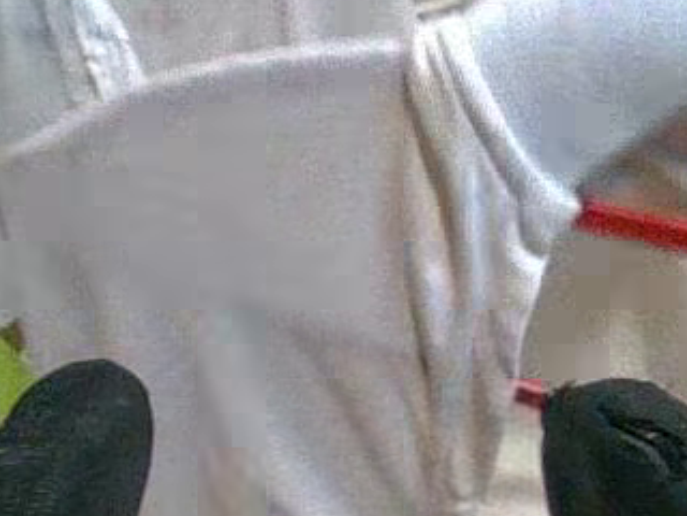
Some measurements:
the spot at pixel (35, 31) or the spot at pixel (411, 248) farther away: The spot at pixel (35, 31).
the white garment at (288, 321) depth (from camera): 227 millimetres.
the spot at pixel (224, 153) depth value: 211 millimetres.
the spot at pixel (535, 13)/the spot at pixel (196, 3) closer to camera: The spot at pixel (535, 13).
